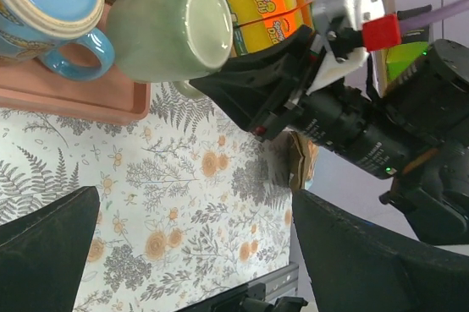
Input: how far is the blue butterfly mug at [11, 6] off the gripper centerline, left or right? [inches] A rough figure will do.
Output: 5 inches left
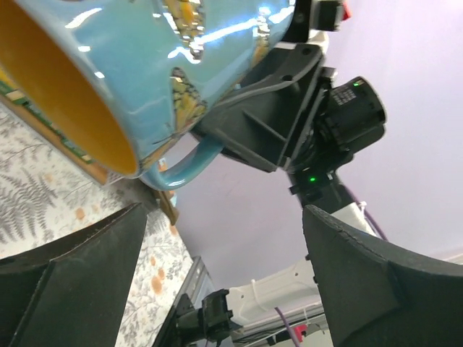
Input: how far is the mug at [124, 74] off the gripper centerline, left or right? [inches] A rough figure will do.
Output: 1 inch left
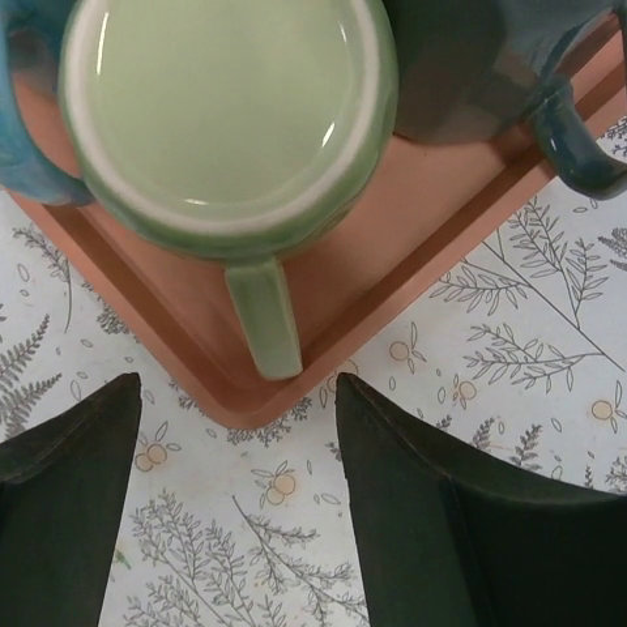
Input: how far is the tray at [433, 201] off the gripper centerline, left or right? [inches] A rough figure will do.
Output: 3 inches right
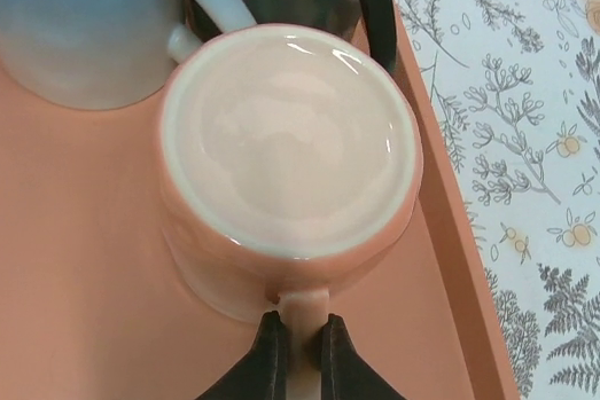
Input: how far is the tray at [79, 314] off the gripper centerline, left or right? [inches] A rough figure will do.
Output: 4 inches left
